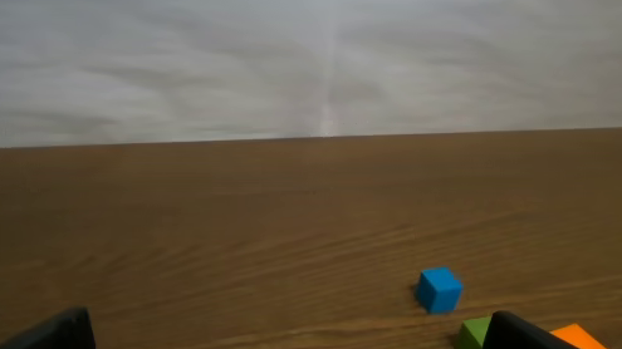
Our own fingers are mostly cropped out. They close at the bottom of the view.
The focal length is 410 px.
Question: How big is the sideways gap from the hand to the green cube at (471, 338), and which way?
Answer: right: 12.7 cm

Question: Along the gripper's forward direction, how far do the fingertips have left to the blue cube at (440, 288)?
Answer: 20.3 cm

Question: Up or down, in the image from the gripper's camera, to point the fingers at the green cube at (471, 338)?
Answer: down

Question: Quick one: is the blue cube at (440, 288) leftward of the tool tip? Reply YES or NO.
Answer: NO

Question: Report the depth value at the green cube at (471, 338).
Answer: 29.5 cm

